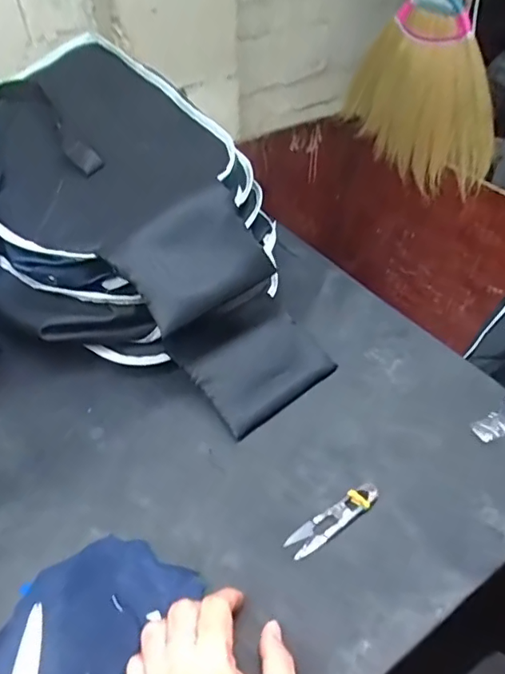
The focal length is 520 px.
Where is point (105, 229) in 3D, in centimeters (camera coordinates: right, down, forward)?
(-15.8, -11.4, 55.7)

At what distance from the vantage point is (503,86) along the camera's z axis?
5.610 ft

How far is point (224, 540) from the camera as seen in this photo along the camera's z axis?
18.38 inches

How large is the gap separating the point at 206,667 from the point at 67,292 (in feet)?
1.301

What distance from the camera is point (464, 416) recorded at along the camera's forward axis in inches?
22.17

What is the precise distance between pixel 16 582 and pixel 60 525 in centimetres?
5.9

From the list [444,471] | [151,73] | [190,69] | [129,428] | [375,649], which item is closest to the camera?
[375,649]

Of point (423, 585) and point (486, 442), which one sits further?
point (486, 442)

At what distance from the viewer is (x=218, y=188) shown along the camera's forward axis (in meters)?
0.562

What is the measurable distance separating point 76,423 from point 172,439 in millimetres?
110

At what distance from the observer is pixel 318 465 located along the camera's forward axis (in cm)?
52.3

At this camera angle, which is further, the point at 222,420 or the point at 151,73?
the point at 151,73

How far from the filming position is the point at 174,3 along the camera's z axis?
3.803 ft

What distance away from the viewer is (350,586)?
0.434 m

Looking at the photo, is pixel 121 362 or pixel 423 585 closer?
pixel 423 585

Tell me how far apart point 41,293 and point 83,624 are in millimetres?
353

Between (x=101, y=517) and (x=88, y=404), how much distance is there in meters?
0.140

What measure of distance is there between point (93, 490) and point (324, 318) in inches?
13.13

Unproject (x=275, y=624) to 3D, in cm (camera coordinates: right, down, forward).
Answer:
(1.8, 23.0, 40.2)

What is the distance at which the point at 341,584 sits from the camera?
43.5 centimetres

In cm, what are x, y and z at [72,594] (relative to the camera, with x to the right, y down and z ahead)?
(-15.3, 21.9, 42.5)

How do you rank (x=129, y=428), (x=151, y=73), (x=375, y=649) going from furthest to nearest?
1. (x=151, y=73)
2. (x=129, y=428)
3. (x=375, y=649)

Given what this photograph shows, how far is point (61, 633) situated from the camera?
40.6cm
